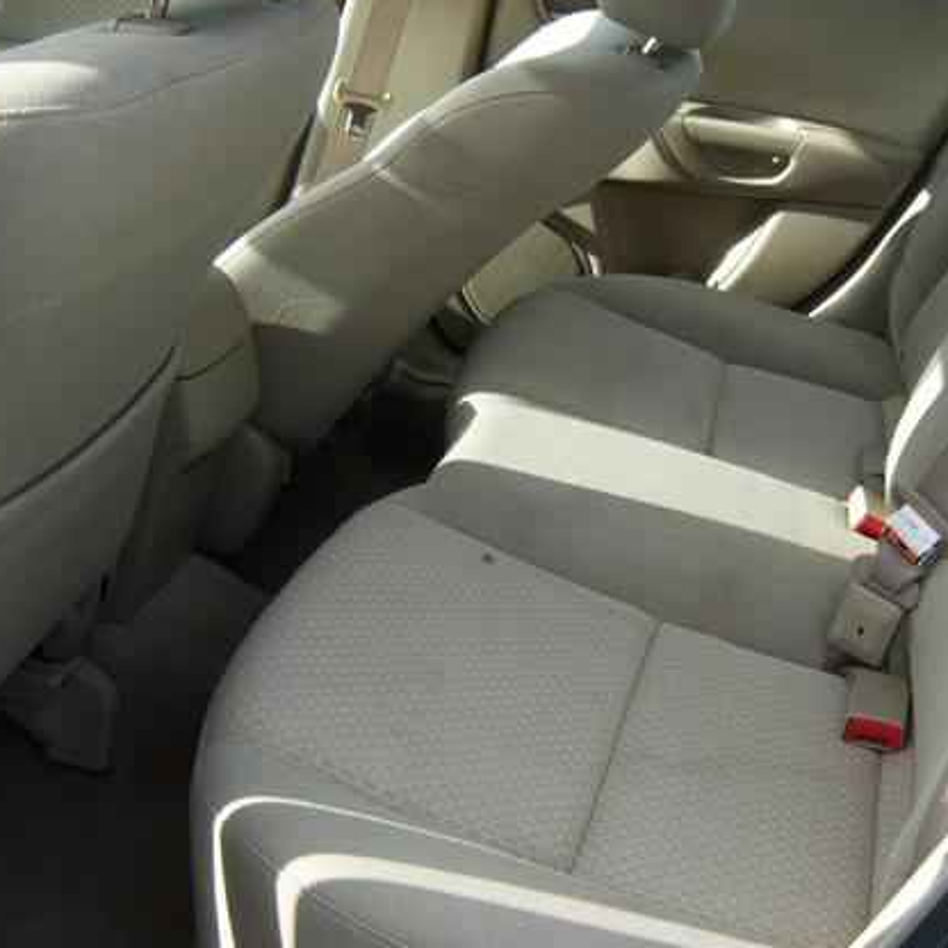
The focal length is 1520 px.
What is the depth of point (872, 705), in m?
1.137
